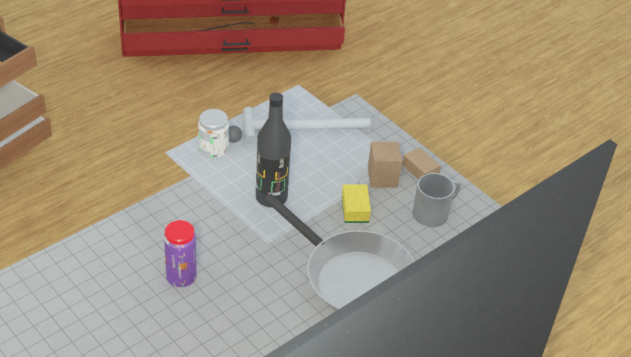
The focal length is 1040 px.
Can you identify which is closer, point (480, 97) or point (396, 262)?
point (396, 262)

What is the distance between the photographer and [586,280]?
3.366 metres

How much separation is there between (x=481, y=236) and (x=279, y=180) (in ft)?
1.937

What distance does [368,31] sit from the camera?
4.294m

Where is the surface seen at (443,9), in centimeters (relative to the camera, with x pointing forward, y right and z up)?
(444.8, 54.8, 72.7)

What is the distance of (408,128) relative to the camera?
386.3 cm

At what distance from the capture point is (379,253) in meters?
2.312

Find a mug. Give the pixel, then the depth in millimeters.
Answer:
(434, 199), 2334 millimeters

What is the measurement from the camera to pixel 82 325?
2128 mm

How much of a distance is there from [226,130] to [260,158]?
194mm

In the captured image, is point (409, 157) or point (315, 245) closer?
point (315, 245)

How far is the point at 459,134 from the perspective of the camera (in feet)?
12.643

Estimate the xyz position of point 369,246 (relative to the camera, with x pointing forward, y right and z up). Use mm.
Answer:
(2316, 121, -152)

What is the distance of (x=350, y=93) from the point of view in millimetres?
3991

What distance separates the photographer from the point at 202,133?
2.467 metres

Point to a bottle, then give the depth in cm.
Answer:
[273, 155], 229.3 cm

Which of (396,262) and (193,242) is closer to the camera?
(193,242)

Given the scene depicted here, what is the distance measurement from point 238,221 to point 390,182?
1.241 feet

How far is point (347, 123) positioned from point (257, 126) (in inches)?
8.94
